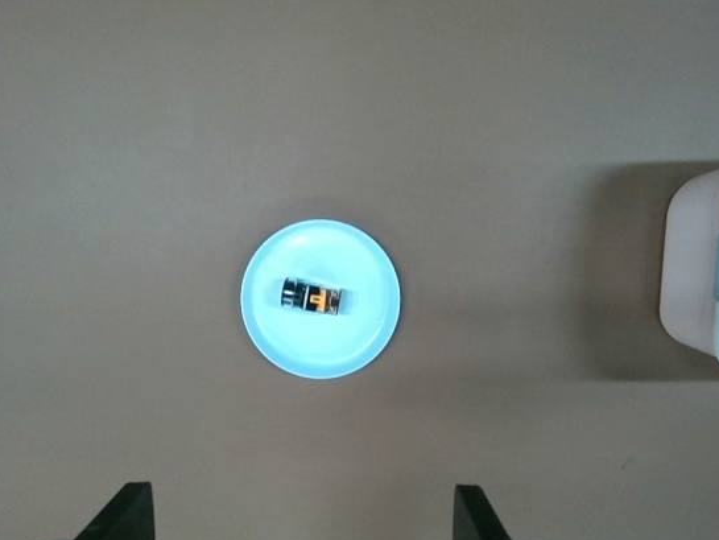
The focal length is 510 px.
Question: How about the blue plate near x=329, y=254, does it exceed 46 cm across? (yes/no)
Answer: no

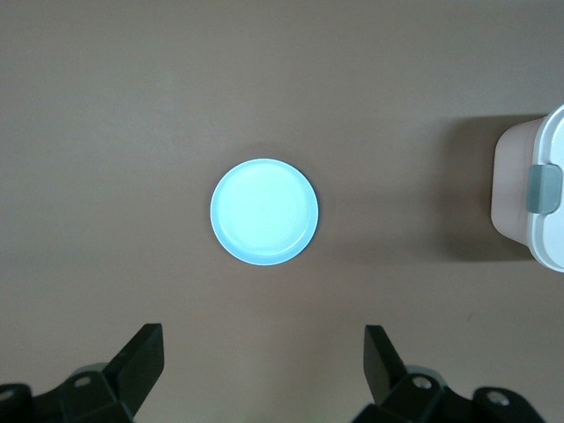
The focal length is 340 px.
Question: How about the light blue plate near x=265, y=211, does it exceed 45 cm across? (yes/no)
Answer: no

